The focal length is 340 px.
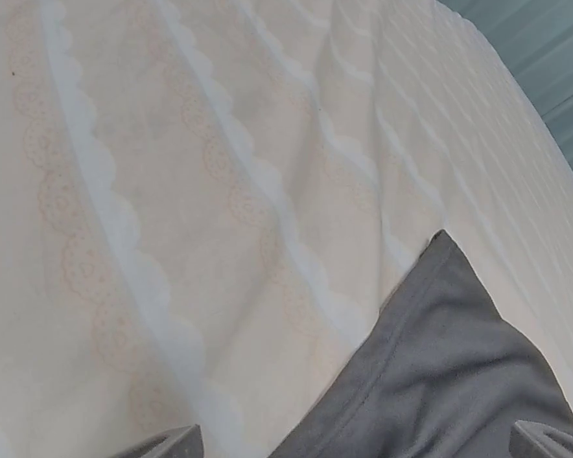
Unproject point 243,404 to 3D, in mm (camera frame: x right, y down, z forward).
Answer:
(-19, 69, 125)

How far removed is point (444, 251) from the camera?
0.225 meters

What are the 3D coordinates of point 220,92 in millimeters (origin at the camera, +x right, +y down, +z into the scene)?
(-41, -81, 198)

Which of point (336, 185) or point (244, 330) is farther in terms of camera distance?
point (336, 185)

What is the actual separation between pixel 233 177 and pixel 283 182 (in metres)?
0.029

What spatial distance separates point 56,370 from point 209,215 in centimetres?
8.9

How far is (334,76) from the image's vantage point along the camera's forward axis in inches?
10.73

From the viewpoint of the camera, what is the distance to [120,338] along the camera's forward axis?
0.115 metres

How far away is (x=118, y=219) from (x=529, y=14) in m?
1.750

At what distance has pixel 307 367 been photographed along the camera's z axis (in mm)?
145

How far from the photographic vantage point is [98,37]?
0.170 metres

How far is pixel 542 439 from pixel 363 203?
0.164m

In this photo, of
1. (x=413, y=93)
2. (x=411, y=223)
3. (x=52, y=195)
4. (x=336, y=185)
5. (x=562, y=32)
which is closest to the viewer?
(x=52, y=195)

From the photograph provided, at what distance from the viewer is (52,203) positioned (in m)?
0.124

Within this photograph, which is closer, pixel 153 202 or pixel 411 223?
pixel 153 202

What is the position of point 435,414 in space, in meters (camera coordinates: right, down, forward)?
(0.079, 0.102, 0.155)

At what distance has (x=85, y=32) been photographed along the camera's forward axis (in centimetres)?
16.8

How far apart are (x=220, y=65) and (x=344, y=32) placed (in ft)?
0.632

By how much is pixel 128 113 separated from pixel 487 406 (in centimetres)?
27.3

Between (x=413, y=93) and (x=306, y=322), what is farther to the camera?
(x=413, y=93)

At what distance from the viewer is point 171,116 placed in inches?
6.78

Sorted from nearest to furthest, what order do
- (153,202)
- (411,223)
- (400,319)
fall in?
1. (153,202)
2. (400,319)
3. (411,223)

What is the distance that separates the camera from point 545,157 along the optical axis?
653 millimetres
